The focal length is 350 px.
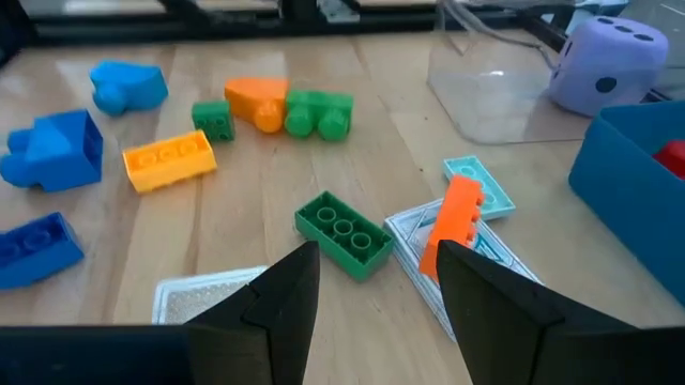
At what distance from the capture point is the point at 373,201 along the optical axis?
0.925ft

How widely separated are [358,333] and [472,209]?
0.336 ft

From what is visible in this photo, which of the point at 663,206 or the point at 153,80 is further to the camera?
the point at 153,80

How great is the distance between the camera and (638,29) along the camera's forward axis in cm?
34.7

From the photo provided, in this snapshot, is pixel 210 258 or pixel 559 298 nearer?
pixel 559 298

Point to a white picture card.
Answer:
[421, 251]

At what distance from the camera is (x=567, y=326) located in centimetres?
5.5

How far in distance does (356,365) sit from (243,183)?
16.9 cm

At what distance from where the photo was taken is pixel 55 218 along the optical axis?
0.227 metres

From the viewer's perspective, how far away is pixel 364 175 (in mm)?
303

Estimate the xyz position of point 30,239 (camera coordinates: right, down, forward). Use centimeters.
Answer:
(-19.8, 2.8, 21.5)

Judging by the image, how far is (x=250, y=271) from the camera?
0.211 m

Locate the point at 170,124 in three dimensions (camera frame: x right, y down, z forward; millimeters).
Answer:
(-172, -69, 340)

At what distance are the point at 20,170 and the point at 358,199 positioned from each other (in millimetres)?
254

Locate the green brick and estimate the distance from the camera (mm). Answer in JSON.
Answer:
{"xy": [343, 234], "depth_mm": 229}

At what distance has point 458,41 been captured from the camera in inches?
12.56

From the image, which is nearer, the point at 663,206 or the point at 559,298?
the point at 559,298

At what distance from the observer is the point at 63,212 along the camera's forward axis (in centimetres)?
25.8

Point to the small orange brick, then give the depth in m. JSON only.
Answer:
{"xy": [458, 224], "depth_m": 0.203}

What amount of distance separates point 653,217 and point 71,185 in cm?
43.2
